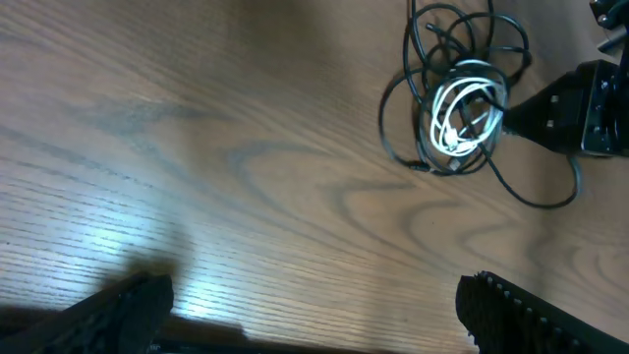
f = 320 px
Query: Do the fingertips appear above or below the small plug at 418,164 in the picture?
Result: below
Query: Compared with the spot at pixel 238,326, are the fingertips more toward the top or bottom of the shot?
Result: top
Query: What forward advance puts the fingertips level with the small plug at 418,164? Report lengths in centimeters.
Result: 26.9 cm
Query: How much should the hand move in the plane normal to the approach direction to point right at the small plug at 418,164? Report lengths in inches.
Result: right 4.7 in / down 3.1 in
